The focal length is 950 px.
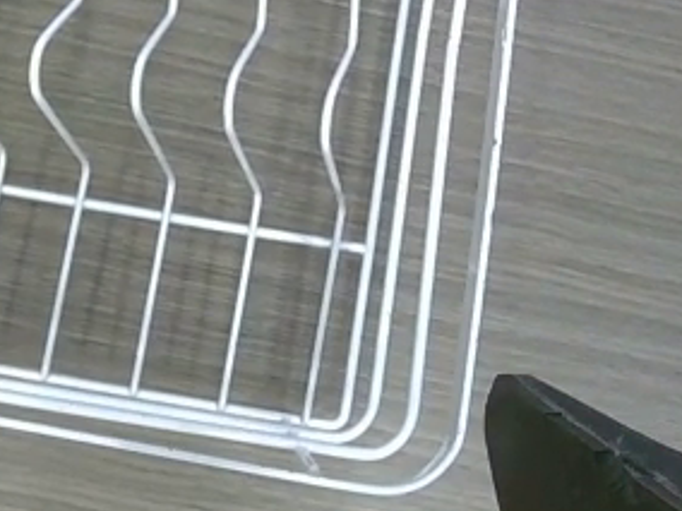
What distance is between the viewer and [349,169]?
1.179ft

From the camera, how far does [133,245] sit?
0.342 meters

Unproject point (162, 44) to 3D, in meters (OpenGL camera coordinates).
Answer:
(-0.069, 0.081, -0.359)

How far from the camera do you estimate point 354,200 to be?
357mm

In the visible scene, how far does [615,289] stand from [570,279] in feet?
0.057

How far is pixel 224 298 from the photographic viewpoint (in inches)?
13.52

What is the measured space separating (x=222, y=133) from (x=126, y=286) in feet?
0.225

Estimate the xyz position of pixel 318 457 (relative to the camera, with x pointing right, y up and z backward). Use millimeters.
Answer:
(-9, -73, -339)

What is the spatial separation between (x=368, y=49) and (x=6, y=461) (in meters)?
0.205

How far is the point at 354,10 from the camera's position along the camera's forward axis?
37.1 cm

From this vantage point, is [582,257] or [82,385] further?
[582,257]

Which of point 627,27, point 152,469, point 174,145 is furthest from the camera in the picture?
point 627,27

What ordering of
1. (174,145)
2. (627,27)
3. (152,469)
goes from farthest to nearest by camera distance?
1. (627,27)
2. (174,145)
3. (152,469)

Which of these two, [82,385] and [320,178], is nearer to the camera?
[82,385]

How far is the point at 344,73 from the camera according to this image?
36.6cm

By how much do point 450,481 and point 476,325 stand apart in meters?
0.057

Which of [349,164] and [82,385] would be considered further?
[349,164]

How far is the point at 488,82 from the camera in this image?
14.74 inches

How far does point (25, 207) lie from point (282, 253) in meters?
0.097

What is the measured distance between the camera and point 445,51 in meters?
0.375

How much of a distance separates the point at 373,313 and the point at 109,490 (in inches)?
4.52

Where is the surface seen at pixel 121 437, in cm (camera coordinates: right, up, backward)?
(-7.9, -6.5, -32.9)

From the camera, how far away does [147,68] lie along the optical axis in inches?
14.02
